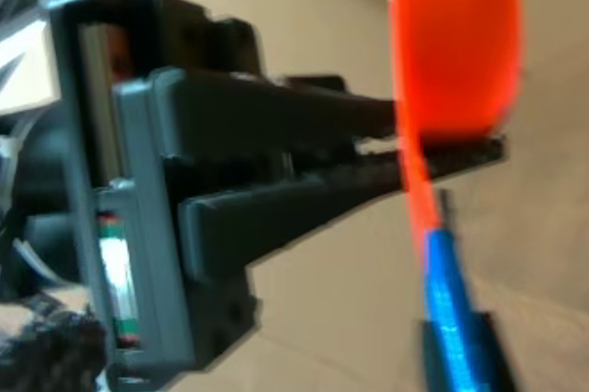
Q1. In standard image coordinates, is the x value of the red scoop at (455, 6) greater than half the image width?
A1. yes

Q2. Which image direction, left or right, takes a centred tool toward the red scoop at (455, 6)?
A2. right

